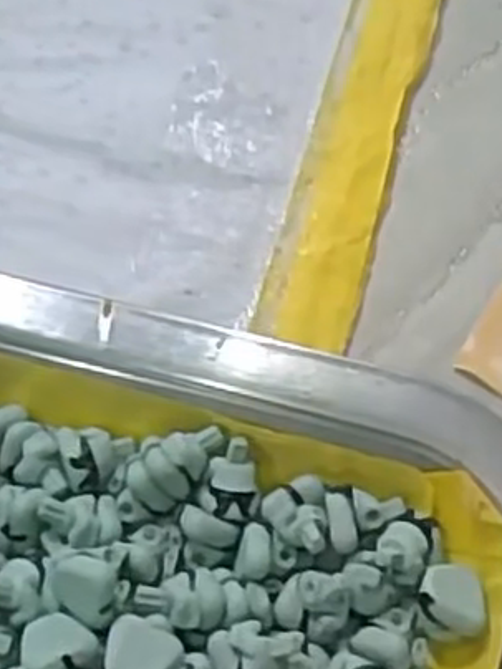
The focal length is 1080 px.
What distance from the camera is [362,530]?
0.657 ft

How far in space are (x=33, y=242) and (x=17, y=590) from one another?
78 millimetres

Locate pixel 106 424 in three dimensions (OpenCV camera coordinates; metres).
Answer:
(-0.027, 0.017, 0.208)

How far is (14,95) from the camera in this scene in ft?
0.818

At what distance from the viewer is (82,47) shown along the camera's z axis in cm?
25.8

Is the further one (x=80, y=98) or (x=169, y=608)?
(x=80, y=98)

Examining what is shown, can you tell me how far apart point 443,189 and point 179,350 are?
0.081 m

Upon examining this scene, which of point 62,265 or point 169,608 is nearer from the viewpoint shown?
point 169,608

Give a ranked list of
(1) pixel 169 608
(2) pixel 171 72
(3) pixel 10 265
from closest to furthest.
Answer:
(1) pixel 169 608 < (3) pixel 10 265 < (2) pixel 171 72

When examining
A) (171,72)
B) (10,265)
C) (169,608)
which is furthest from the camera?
(171,72)

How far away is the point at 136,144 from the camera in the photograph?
24.5cm

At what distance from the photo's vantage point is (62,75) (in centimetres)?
25.3

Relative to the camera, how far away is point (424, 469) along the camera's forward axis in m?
0.201

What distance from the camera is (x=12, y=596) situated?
0.186m

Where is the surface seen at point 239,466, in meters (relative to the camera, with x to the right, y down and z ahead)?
(-0.002, 0.024, 0.202)

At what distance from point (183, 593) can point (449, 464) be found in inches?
2.06

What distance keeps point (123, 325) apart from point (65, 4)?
101 mm

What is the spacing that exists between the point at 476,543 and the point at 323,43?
128 mm

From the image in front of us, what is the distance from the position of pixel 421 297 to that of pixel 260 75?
6.8cm

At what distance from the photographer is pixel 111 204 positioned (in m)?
0.238

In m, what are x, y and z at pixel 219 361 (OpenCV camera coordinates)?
(-0.006, 0.005, 0.206)

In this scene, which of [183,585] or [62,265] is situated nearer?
[183,585]

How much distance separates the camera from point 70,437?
0.206 metres
